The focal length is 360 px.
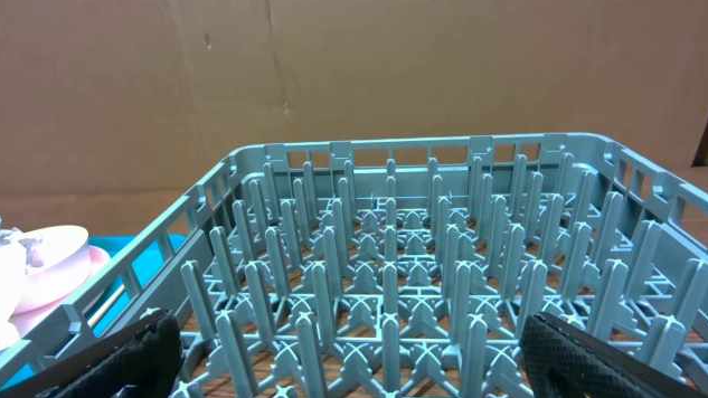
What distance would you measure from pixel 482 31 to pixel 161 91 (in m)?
0.499

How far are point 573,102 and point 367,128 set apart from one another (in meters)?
0.320

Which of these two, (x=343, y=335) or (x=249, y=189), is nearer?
(x=343, y=335)

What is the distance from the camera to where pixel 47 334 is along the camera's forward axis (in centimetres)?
22.1

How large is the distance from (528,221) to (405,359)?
24.2 cm

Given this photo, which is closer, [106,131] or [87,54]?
[87,54]

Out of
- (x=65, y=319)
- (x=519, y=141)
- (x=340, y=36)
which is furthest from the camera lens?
(x=340, y=36)

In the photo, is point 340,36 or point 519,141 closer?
point 519,141

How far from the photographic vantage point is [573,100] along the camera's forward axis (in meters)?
0.555

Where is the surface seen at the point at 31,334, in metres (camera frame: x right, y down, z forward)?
(-0.191, 0.081, 0.212)

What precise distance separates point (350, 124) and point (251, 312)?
1.150ft

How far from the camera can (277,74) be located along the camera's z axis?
553 millimetres

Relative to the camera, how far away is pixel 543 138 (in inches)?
18.23

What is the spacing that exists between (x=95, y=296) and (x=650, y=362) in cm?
38.4

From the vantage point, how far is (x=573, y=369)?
0.075 metres

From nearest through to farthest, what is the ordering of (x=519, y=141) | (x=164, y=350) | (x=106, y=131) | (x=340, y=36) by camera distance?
1. (x=164, y=350)
2. (x=519, y=141)
3. (x=340, y=36)
4. (x=106, y=131)

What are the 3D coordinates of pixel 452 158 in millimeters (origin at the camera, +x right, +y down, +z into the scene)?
(161, -67, 595)

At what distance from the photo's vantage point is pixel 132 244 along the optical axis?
0.294 meters

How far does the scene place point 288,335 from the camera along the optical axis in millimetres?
304

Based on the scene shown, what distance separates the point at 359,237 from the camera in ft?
1.460

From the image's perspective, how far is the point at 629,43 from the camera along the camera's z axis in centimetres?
51.7

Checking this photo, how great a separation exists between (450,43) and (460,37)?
0.016 m

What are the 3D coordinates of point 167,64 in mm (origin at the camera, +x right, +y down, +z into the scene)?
(-288, -208, 553)
